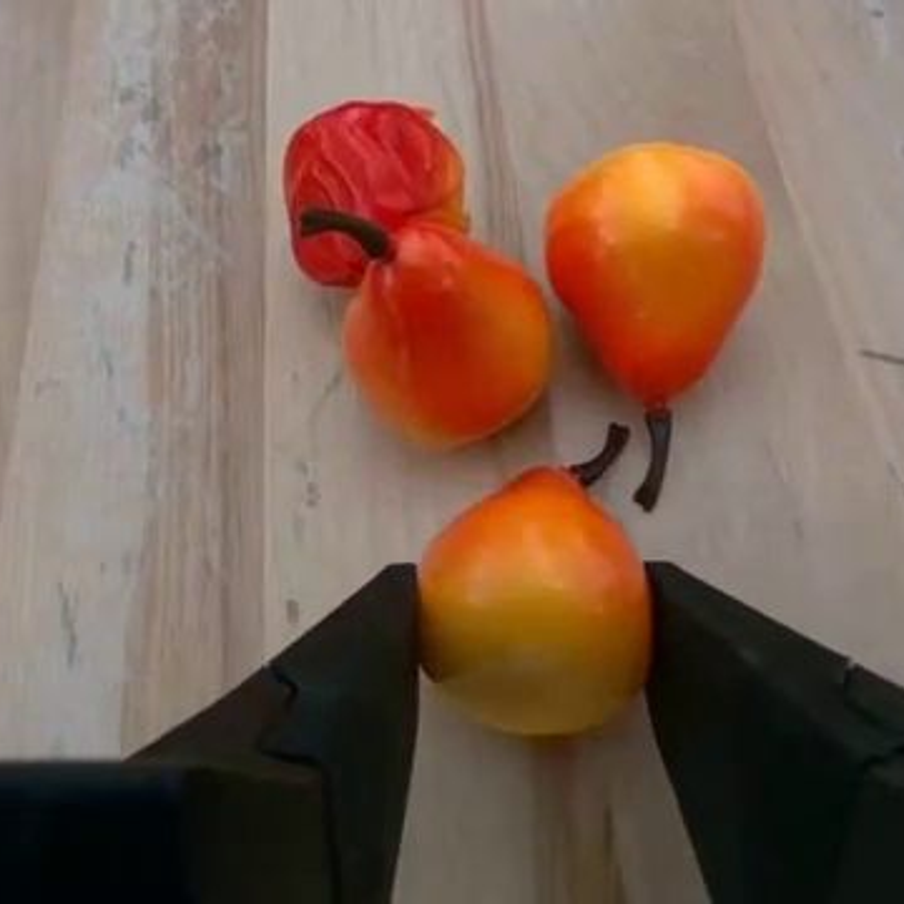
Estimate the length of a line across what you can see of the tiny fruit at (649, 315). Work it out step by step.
Physical span ≈ 2.7 cm
Edges: (549, 270), (718, 347)
Apparent span = √((718 − 549)² + (347 − 270)²) = 186 px
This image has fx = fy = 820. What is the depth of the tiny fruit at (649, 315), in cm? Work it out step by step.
Depth = focal length × physical span ÷ apparent span = 820 × 2.7 ÷ 186 = 11.9 cm
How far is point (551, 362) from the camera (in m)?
0.132
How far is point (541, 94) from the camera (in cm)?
15.7
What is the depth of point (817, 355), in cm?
12.7
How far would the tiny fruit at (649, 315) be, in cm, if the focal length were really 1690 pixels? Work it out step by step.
Depth = focal length × physical span ÷ apparent span = 1690 × 2.7 ÷ 186 = 24.5 cm
